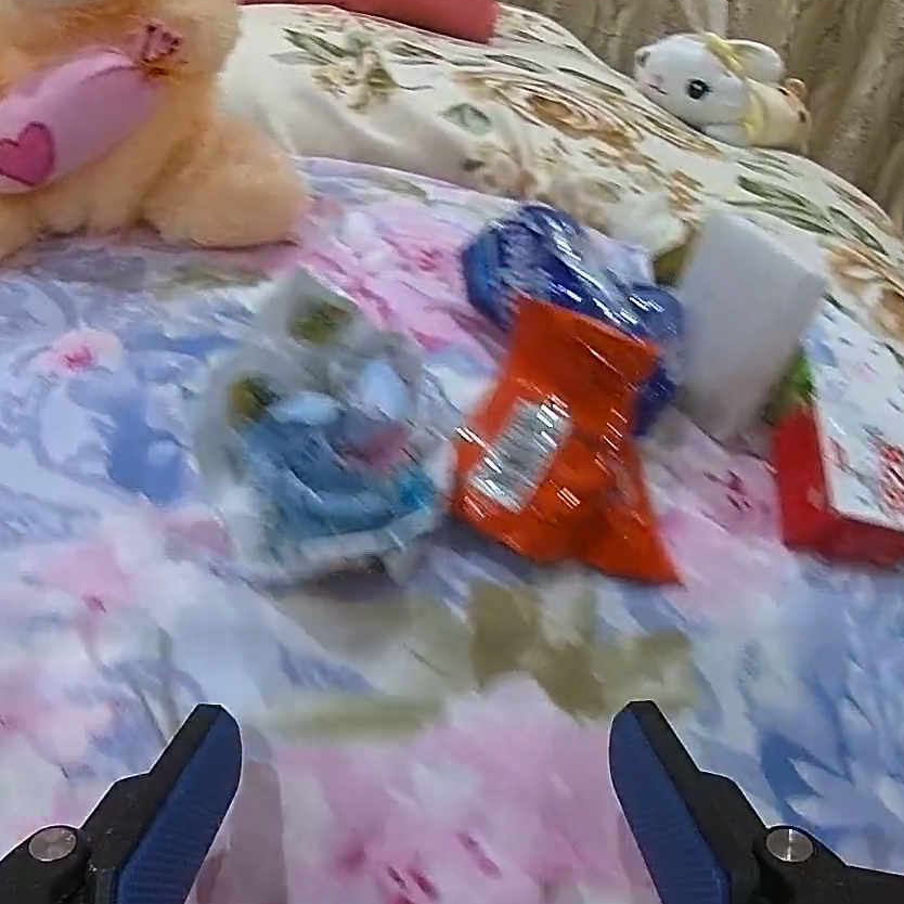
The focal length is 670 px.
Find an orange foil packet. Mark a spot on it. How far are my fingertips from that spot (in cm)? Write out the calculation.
Where the fingertips would meet: pixel (416, 714), depth ≈ 13.1 cm
Orange foil packet: pixel (550, 476), depth ≈ 17.0 cm
Ahead = object depth - fingertip depth = 17.0 - 13.1 = 3.9 cm
Right of the fingertips ≈ 3.4 cm
Down from the fingertips ≈ -5.1 cm
Straight-line distance = sqrt(ahead^2 + right^2 + down^2) = sqrt(3.9^2 + 3.4^2 + (-5.1)^2) = 7.3 cm
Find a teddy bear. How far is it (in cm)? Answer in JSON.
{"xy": [80, 114], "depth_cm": 18.5}
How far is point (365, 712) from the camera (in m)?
0.14
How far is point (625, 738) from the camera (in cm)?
10.9
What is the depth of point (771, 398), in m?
0.24
